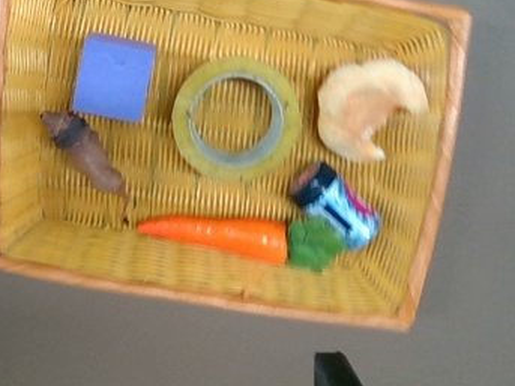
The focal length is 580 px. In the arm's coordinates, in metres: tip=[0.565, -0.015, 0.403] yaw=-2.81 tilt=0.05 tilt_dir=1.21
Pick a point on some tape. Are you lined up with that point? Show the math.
Tape: pixel (248, 164)
Going straight down, the gripper lands at: (180, 156)
Error right in the image: about 0.061 m
Error up in the image: about -0.009 m
Image right, in the arm's axes = (cos(yaw), sin(yaw)) = (cos(-2.81), sin(-2.81)) = (-0.946, -0.326)
Image up, in the arm's axes = (-sin(yaw), cos(yaw)) = (0.326, -0.946)
Move = error right * image right + error up * image up = 0.061 * (-0.946, -0.326) + (-0.009) * (0.326, -0.946) = (-0.061, -0.011) m
Target = tip + move = (0.565, -0.015) + (-0.061, -0.011) = (0.504, -0.026) m
Length of the move = sqrt((-0.061)^2 + (-0.011)^2) = 0.062 m
Lined up (within 0.02 m)? 0.062 >= 0.02, so no
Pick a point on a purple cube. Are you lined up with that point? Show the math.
Purple cube: pixel (114, 72)
Going straight down, the gripper lands at: (180, 156)
Error right in the image: about -0.053 m
Error up in the image: about 0.074 m
Image right, in the arm's axes = (cos(yaw), sin(yaw)) = (cos(-2.81), sin(-2.81)) = (-0.946, -0.326)
Image up, in the arm's axes = (-sin(yaw), cos(yaw)) = (0.326, -0.946)
Move = error right * image right + error up * image up = -0.053 * (-0.946, -0.326) + 0.074 * (0.326, -0.946) = (0.074, -0.053) m
Target = tip + move = (0.565, -0.015) + (0.074, -0.053) = (0.639, -0.068) m
Length of the move = sqrt(0.074^2 + (-0.053)^2) = 0.091 m
Lined up (within 0.02 m)? 0.091 >= 0.02, so no
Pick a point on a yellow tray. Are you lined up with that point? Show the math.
Yellow tray: pixel (54, 230)
Going straight down, the gripper lands at: (180, 156)
Error right in the image: about -0.121 m
Error up in the image: about -0.075 m
Image right, in the arm's axes = (cos(yaw), sin(yaw)) = (cos(-2.81), sin(-2.81)) = (-0.946, -0.326)
Image up, in the arm's axes = (-sin(yaw), cos(yaw)) = (0.326, -0.946)
Move = error right * image right + error up * image up = -0.121 * (-0.946, -0.326) + (-0.075) * (0.326, -0.946) = (0.090, 0.110) m
Target = tip + move = (0.565, -0.015) + (0.090, 0.110) = (0.655, 0.095) m
Length of the move = sqrt(0.090^2 + 0.110^2) = 0.142 m
Lined up (within 0.02 m)? 0.142 >= 0.02, so no
